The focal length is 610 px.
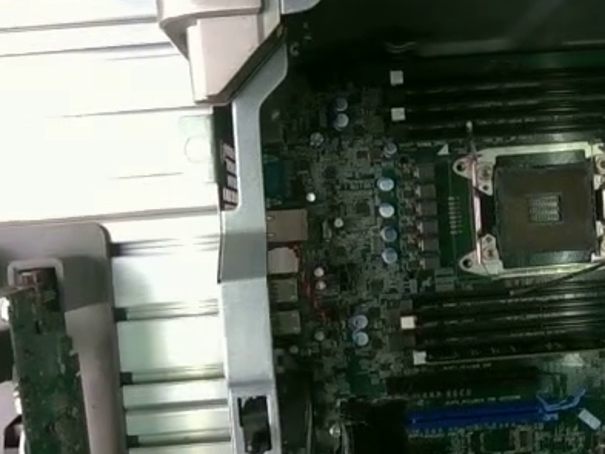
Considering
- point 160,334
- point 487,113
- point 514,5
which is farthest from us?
point 160,334

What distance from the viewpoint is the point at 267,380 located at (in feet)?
0.667

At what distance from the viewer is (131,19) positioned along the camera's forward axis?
1.222 ft

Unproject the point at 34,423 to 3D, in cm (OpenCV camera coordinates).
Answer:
(-13.1, 9.7, 30.2)

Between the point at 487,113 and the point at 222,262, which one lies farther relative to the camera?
the point at 487,113

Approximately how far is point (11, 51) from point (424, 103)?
0.250 m

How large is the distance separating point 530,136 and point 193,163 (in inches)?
7.86

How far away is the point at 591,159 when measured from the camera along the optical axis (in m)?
0.342

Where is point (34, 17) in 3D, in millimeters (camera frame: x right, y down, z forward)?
(-161, -126, 376)

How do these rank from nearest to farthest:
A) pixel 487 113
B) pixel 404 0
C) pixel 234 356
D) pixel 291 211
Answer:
pixel 234 356
pixel 404 0
pixel 291 211
pixel 487 113

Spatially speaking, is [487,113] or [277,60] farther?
[487,113]

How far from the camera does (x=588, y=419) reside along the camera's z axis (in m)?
0.345

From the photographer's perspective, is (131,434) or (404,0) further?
(131,434)

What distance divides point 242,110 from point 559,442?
10.78 inches

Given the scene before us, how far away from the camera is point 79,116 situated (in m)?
0.376

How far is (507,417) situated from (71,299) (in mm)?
258

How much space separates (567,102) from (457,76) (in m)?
0.065

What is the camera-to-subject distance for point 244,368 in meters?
0.204

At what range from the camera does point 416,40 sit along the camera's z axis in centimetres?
32.3

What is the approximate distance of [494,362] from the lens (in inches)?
13.62

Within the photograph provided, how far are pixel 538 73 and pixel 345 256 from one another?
154mm

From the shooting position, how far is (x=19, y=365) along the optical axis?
293mm

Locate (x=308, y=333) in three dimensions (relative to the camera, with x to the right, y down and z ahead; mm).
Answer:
(4, 62, 350)
